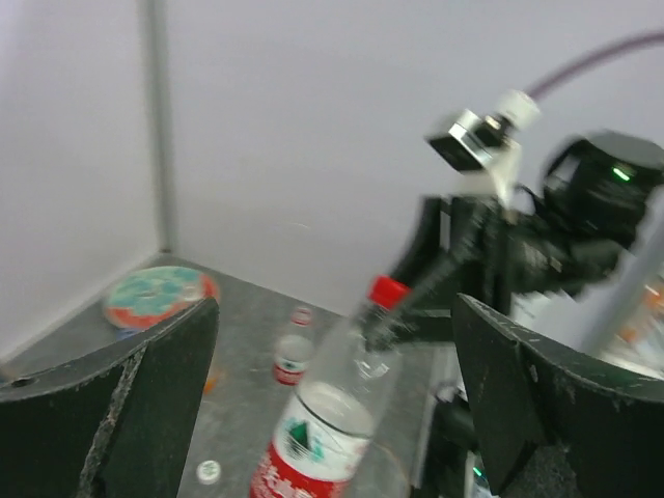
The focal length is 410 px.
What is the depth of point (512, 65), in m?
0.648
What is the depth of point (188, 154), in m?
0.925
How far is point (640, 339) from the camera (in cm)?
99.9
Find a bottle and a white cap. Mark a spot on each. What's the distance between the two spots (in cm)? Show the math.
Bottle: pixel (333, 414), depth: about 26.5 cm
White cap: pixel (209, 472), depth: about 58.0 cm
Offset across the image: about 28.1 cm
Depth offset = 58.0 - 26.5 = 31.5 cm
Distance = sqrt(offset across the image^2 + depth offset^2) = sqrt(28.1^2 + 31.5^2) = 42.2 cm
